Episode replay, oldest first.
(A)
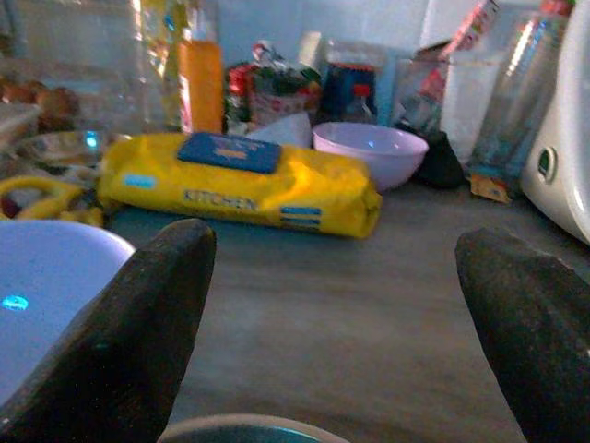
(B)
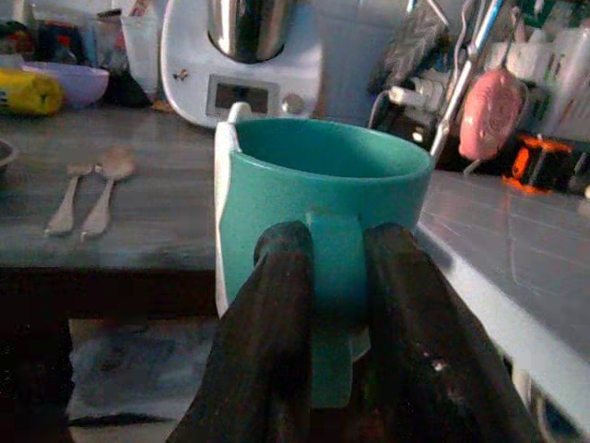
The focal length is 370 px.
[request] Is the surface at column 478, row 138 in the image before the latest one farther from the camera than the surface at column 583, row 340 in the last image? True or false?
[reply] true
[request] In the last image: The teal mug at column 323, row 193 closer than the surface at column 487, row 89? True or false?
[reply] true
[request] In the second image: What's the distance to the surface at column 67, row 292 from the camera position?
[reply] 287 mm
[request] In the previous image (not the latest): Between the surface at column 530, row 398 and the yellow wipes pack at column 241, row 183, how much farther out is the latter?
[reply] 246 mm
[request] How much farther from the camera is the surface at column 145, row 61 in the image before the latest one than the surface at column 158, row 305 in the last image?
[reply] 267 mm
